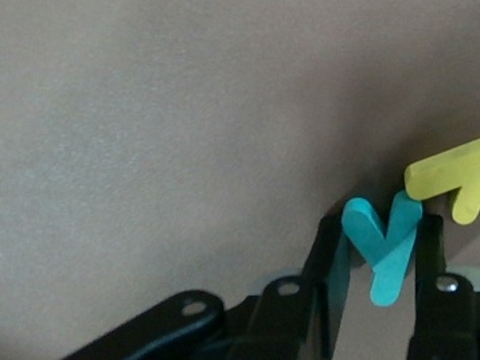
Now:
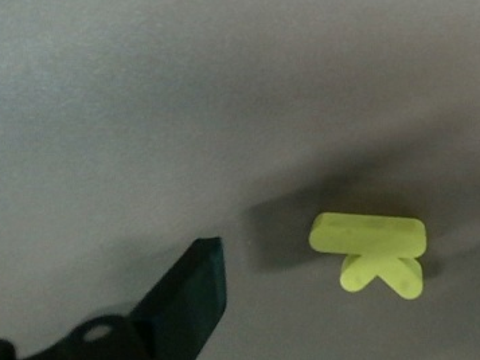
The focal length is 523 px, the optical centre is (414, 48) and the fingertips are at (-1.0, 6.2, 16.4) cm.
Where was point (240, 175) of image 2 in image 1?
[317, 161]
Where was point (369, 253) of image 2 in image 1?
[467, 181]
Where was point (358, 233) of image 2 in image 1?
[449, 168]
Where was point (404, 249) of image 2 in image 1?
out of view
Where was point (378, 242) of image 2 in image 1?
[471, 168]
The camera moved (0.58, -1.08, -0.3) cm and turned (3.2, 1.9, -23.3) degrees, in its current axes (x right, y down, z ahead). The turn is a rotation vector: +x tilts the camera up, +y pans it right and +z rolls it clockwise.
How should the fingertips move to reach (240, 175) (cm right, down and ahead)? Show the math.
In image 1: (317, 161)
Lens distortion: small
Without the rotation = (317, 161) rotated by (-3.2, -1.9, 23.3) degrees = (255, 140)
Parallax in y = 140 − 175 = -35 px
Pixels from centre = 140 − 48 = 92 px
Depth = (focal length × move down − pixels from centre × move ahead) / parallax = (523 × (-1.08) − 92 × (-0.3)) / (-35) = (-564.84 − (-27.6)) / (-35) = -537.24 / (-35) = 15.3 cm
Right of the camera = (x − centre x) × depth / focal length = (240 − 414) × 15.3 / 523 = -5.1 cm
Down from the camera = (y − centre y) × depth / focal length = (175 − 48) × 15.3 / 523 = 3.7 cm
From the fingertips = (right, down, depth) − fingertips = (-5.1, 3.7, 15.3) − (-1.0, 6.2, 16.4) = (-4.1, -2.5, -1.1) cm
Would closing now pinch that exact spot? no
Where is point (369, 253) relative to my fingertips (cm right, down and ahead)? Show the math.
In image 1: (467, 181)
Lens distortion: small
Without the rotation = (467, 181) rotated by (-3.2, -1.9, 23.3) degrees = (387, 218)
Parallax in y = 218 − 253 = -35 px
Pixels from centre = 218 − 48 = 170 px
Depth = (focal length × move down − pixels from centre × move ahead) / parallax = (523 × (-1.08) − 170 × (-0.3)) / (-35) = (-564.84 − (-51)) / (-35) = -513.84 / (-35) = 14.7 cm
Right of the camera = (x − centre x) × depth / focal length = (369 − 414) × 14.7 / 523 = -1.3 cm
Down from the camera = (y − centre y) × depth / focal length = (253 − 48) × 14.7 / 523 = 5.8 cm
From the fingertips = (right, down, depth) − fingertips = (-1.3, 5.8, 14.7) − (-1.0, 6.2, 16.4) = (-0.3, -0.4, -1.7) cm
Would closing now pinch that exact spot? yes
